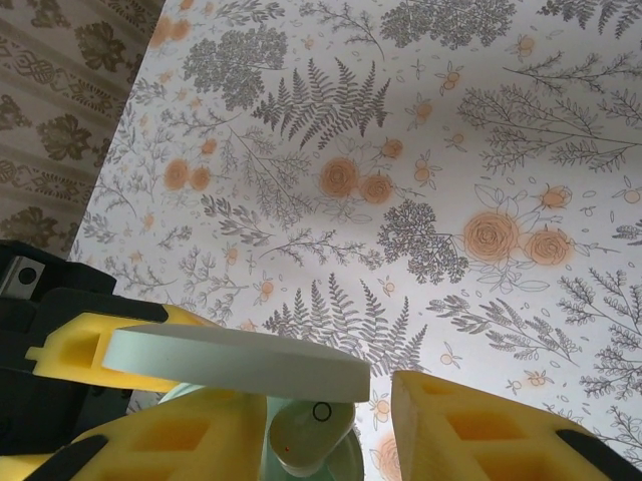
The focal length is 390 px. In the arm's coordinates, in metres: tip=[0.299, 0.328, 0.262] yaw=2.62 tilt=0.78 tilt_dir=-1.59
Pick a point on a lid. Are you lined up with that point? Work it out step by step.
Lid: at (240, 364)
Spot straight below the gripper: (328, 389)
Offset right in the image ≈ -0.004 m
Offset up in the image ≈ 0.008 m
Image right, in the arm's axes = (cos(yaw), sin(yaw)) = (cos(2.62), sin(2.62)) = (-0.867, 0.498)
Image up, in the arm's axes = (-sin(yaw), cos(yaw)) = (-0.498, -0.867)
Move = offset right × image right + offset up × image up = -0.004 × (-0.867, 0.498) + 0.008 × (-0.498, -0.867) = (-0.001, -0.009) m
Target = tip + move = (0.299, 0.328) + (-0.001, -0.009) = (0.298, 0.319) m
Length of the move = √((-0.001)² + (-0.009)²) = 0.009 m
Lined up (within 0.02 m)? 0.009 < 0.02, so yes
